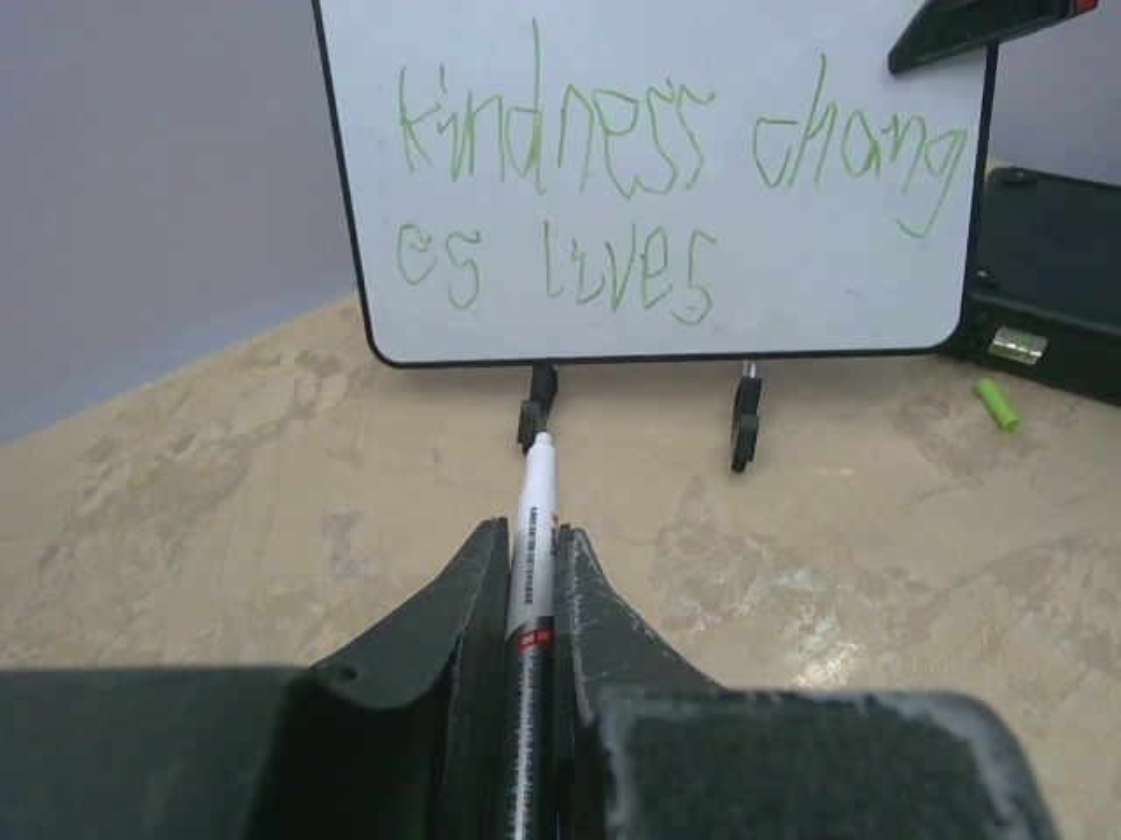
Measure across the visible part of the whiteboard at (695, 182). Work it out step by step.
Real size ≈ 41.0 cm
Endpoints: (344, 182), (976, 182)
Size in pixels = 976 - 344 = 632 px
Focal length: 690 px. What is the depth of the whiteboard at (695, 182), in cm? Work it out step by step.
Depth = focal length × real size / size in pixels = 690 × 41.0 / 632 = 44.8 cm
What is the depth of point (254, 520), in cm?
47.8
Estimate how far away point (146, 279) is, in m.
0.571
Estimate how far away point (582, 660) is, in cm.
7.6
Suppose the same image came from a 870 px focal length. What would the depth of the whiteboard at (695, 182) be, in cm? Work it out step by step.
Depth = focal length × real size / size in pixels = 870 × 41.0 / 632 = 56.4 cm
